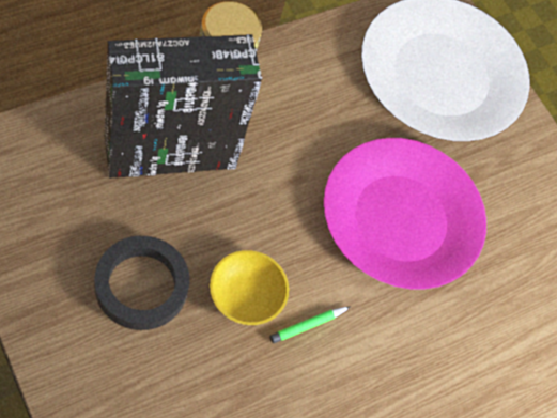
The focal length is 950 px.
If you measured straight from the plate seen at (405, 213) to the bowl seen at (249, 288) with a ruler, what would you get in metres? Around 0.23 m.
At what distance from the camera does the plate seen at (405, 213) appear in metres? Around 1.21 m.
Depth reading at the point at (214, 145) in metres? Around 1.13 m.
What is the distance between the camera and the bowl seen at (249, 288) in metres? Around 1.12 m.
